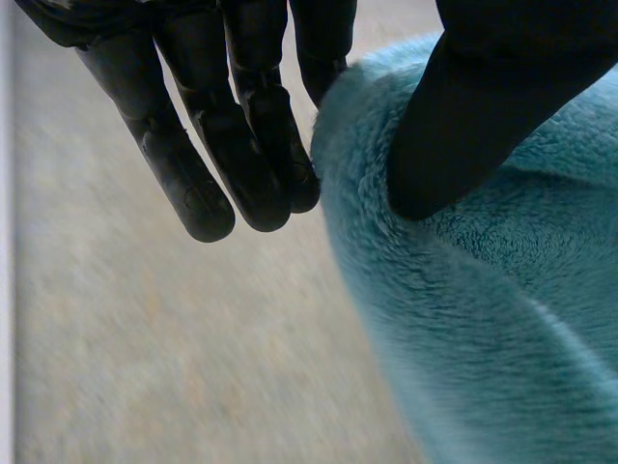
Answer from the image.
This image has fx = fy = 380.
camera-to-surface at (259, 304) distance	63.7 centimeters
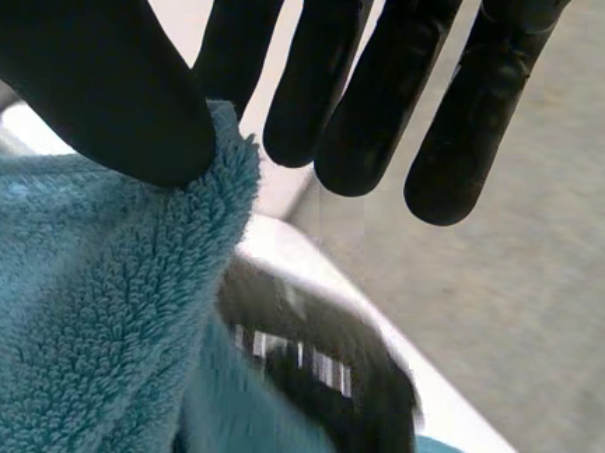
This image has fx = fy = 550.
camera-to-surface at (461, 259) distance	84.0 centimeters
